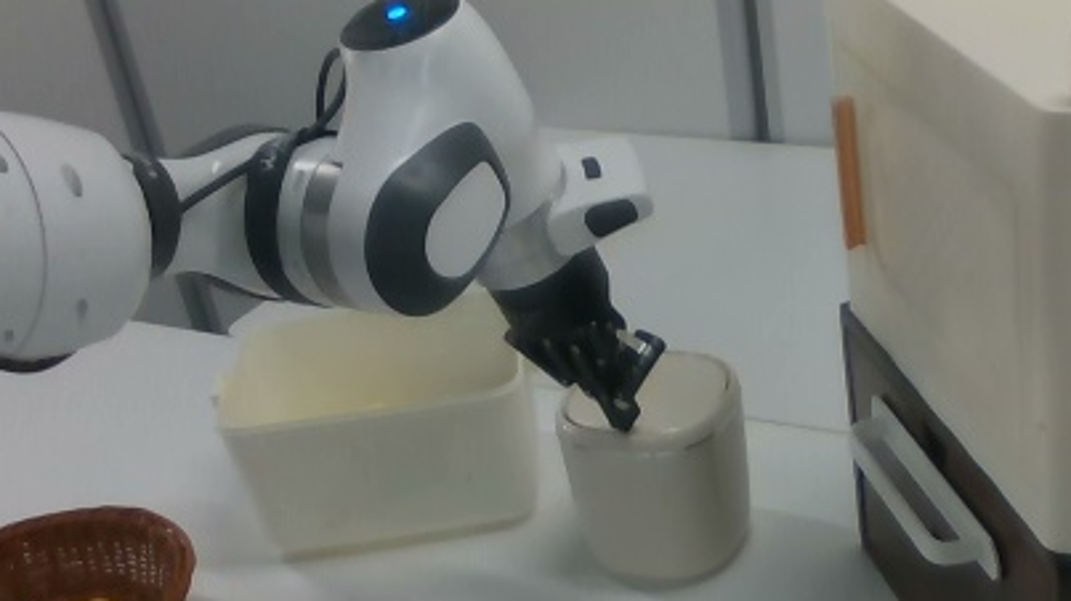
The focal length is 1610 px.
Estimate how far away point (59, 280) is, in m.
0.671
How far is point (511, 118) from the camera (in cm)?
92.1
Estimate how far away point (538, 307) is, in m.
1.016
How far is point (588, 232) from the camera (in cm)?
98.6
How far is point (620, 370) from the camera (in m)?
1.116
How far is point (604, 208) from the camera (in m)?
0.978
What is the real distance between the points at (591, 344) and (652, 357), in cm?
4.2
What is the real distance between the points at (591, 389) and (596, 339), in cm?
6.9
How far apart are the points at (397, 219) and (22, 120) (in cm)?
21.4
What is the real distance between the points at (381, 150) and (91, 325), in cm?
21.8
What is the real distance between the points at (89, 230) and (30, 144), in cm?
4.1
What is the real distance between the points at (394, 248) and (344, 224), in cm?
3.0
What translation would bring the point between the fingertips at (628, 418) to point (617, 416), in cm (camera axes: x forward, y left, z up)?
-2.2, 0.6, 0.1
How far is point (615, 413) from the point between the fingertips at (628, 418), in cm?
2.6
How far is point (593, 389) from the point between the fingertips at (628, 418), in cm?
4.7
